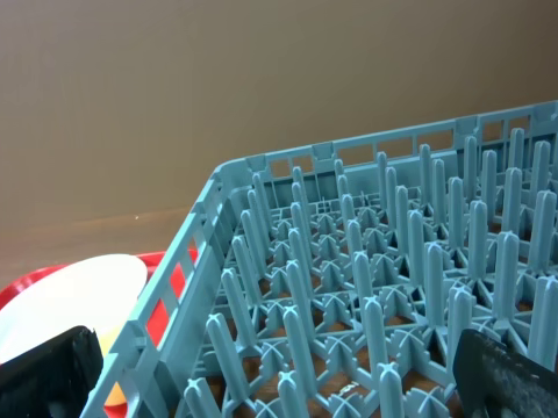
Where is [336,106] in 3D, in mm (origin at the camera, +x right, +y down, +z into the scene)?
(89, -160, 586)

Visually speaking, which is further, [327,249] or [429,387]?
[327,249]

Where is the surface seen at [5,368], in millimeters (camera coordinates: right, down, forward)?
(-50, 29, 68)

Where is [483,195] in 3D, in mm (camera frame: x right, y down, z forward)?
(237, -15, 438)

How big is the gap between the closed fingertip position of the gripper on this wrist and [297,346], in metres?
0.185

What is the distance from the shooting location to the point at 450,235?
0.391m

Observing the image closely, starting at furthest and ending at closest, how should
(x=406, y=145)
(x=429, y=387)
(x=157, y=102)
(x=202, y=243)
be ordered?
(x=157, y=102), (x=406, y=145), (x=202, y=243), (x=429, y=387)

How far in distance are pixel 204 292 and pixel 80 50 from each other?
0.468 m

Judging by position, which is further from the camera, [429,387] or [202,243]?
[202,243]

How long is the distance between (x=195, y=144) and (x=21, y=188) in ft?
1.196

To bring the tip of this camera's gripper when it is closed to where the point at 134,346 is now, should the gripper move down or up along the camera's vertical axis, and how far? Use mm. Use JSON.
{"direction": "down", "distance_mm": 57}

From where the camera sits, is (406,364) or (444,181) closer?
(406,364)

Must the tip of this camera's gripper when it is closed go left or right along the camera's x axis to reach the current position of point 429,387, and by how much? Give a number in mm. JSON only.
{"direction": "right", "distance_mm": 112}

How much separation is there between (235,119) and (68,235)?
1.240 feet

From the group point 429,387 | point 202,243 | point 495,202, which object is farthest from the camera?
point 495,202

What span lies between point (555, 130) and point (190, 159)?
1.742 ft

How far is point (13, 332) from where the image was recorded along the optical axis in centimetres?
42.5

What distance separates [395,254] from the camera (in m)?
0.403

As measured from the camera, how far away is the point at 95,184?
68.7cm

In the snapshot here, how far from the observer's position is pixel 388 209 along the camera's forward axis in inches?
18.14

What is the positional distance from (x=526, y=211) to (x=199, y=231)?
0.349 m

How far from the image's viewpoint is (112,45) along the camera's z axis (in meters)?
0.581

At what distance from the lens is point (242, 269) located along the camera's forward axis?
1.190 ft

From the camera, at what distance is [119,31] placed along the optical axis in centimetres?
57.1

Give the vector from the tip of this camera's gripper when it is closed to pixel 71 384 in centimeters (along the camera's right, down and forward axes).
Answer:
(-4.5, 0.5, -1.2)

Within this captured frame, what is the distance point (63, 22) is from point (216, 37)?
243 mm

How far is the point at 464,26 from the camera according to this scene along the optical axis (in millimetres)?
525
